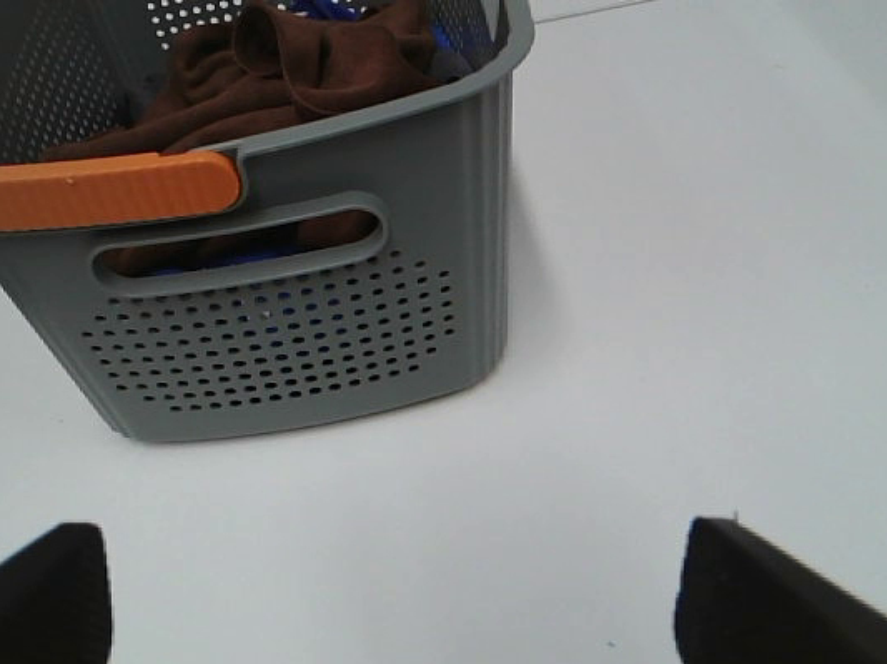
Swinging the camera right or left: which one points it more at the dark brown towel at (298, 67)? left
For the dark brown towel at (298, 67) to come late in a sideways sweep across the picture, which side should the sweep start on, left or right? right
